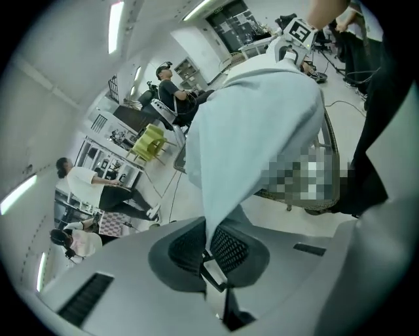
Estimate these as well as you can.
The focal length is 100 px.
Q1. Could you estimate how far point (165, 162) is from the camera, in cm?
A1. Roughly 208.4 cm.

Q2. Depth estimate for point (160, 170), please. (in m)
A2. Maybe 2.058 m.

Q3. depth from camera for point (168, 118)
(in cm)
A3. 120.3 cm from the camera.

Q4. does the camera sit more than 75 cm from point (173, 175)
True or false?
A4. true

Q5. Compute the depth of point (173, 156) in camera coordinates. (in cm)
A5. It's 198.6 cm away.

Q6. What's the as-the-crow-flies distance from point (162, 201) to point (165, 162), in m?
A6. Looks like 0.884 m.

